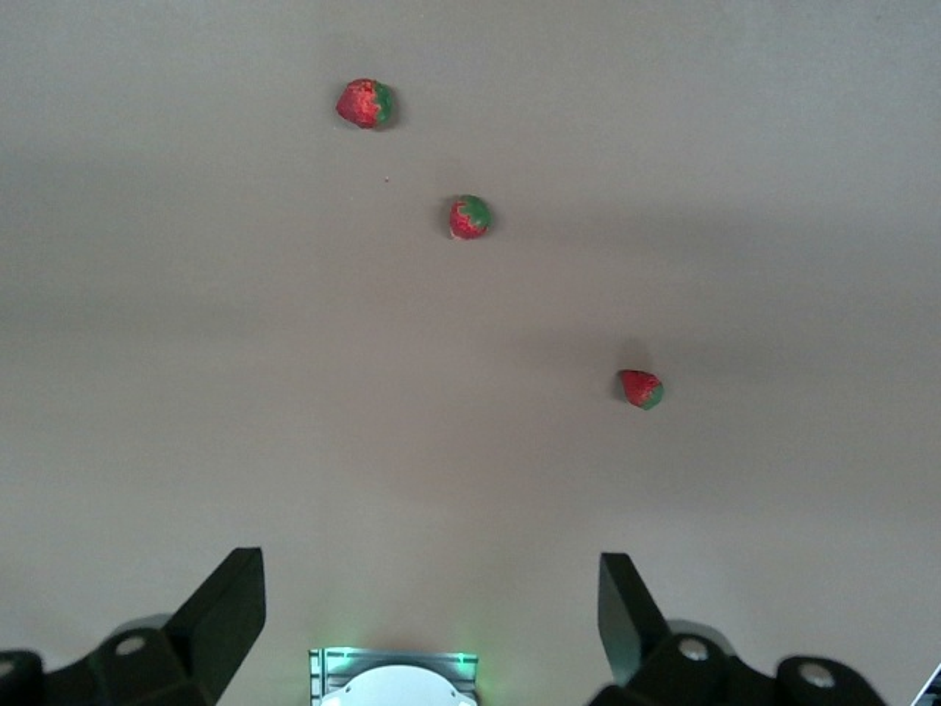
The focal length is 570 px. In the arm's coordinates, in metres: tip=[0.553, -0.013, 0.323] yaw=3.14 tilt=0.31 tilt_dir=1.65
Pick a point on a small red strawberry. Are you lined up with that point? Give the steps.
Small red strawberry: pixel (363, 103)
Spot straight below the gripper: (445, 263)
Offset right in the picture ≈ -0.052 m
Offset up in the picture ≈ 0.121 m
Picture right, in the arm's axes = (cos(yaw), sin(yaw)) = (cos(3.14), sin(3.14)) = (-1.000, 0.002)
Picture up, in the arm's axes = (-sin(yaw), cos(yaw)) = (-0.002, -1.000)
Move = offset right × picture right + offset up × picture up = -0.052 × (-1.000, 0.002) + 0.121 × (-0.002, -1.000) = (0.052, -0.121) m
New position = tip + move = (0.553, -0.013) + (0.052, -0.121) = (0.605, -0.134) m
Length of the move = √(0.052² + (-0.121)²) = 0.132 m
Lined up (within 0.02 m)? 0.132 ≥ 0.02, so no
